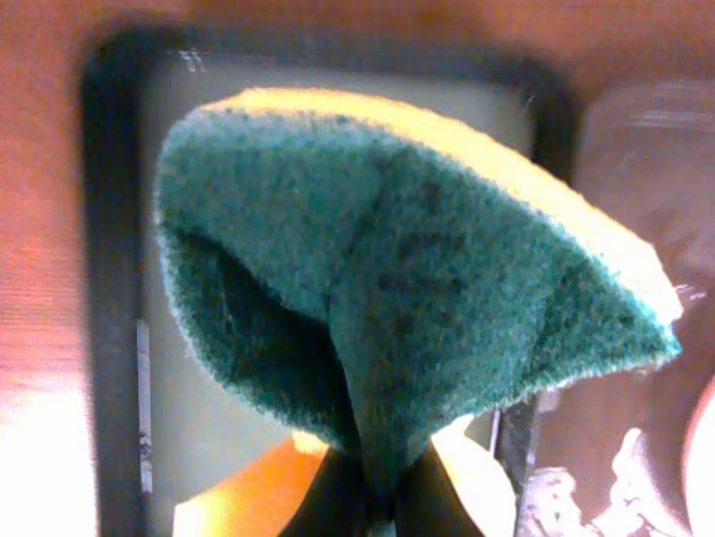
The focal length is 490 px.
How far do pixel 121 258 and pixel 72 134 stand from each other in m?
0.061

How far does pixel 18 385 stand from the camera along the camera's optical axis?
246 mm

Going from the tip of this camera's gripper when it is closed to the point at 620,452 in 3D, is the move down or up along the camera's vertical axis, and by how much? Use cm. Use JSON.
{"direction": "down", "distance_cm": 5.7}

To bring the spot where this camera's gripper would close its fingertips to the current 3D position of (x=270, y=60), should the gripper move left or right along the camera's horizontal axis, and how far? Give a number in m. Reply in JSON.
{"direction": "left", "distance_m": 0.041}

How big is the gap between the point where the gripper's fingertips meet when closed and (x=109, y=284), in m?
0.165

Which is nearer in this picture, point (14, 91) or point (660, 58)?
point (660, 58)

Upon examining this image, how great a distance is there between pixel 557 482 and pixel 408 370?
20.9cm

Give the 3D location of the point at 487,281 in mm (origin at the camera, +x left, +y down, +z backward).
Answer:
(-18, 2, -67)

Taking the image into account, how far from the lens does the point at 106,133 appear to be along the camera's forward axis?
20.5 centimetres

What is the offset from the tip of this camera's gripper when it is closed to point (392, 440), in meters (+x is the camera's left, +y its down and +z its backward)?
(-0.001, -0.006, 0.017)

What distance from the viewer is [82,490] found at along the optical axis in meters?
0.255

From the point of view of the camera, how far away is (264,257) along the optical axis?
7.5 cm

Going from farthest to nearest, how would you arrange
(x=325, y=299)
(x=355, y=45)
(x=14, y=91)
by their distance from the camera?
(x=14, y=91), (x=355, y=45), (x=325, y=299)

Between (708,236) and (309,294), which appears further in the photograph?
(708,236)

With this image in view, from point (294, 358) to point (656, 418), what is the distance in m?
0.221

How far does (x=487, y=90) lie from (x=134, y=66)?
0.148 metres

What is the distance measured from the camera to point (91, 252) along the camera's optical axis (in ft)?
0.756

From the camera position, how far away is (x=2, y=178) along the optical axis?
0.228 meters

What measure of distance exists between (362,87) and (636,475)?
0.749 ft

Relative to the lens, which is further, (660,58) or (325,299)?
(660,58)

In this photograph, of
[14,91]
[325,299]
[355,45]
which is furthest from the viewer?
[14,91]

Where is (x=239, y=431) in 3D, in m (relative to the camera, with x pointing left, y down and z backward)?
(0.057, 0.080, -0.239)

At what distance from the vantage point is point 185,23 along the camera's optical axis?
0.211 meters

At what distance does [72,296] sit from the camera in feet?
0.774

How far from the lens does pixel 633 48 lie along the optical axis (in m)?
0.200

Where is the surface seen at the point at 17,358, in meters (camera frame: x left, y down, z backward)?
(0.165, 0.044, -0.243)

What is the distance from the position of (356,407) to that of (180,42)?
185 mm
